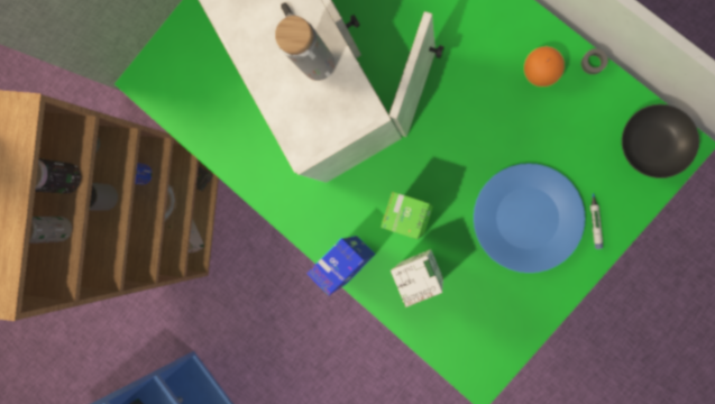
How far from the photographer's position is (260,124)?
3.804ft

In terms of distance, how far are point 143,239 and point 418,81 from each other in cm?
120.5

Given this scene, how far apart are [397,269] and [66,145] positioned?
1.031 metres

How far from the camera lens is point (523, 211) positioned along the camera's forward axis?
40.99 inches

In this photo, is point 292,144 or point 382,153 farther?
point 382,153

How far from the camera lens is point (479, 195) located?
104.7 cm

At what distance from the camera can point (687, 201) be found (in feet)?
5.878

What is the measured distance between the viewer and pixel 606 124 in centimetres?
101.9

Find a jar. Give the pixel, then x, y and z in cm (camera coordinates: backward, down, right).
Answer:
[304, 47], at (-77.2, -23.4, -7.8)

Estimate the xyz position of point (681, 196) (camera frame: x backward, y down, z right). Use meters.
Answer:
(-1.796, -0.019, 1.226)

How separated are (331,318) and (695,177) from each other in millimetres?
1503

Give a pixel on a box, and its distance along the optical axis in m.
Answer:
[406,216], 0.892 m

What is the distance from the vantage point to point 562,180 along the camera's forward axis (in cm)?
101.8

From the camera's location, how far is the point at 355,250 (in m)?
0.957

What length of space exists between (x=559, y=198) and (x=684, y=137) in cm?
27.8

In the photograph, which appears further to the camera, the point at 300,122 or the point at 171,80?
the point at 171,80

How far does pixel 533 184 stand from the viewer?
3.402ft

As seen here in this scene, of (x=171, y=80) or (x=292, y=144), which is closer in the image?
(x=292, y=144)

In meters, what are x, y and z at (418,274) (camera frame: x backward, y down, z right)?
(-0.893, 0.130, 0.110)
